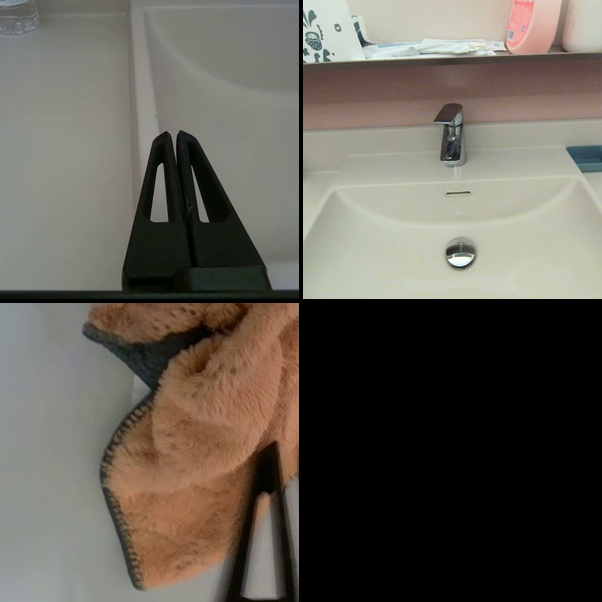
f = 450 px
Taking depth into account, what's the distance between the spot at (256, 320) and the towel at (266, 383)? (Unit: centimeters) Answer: 1.8 centimeters
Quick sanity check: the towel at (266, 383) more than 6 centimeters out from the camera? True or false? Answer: true
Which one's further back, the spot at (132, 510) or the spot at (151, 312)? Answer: the spot at (132, 510)
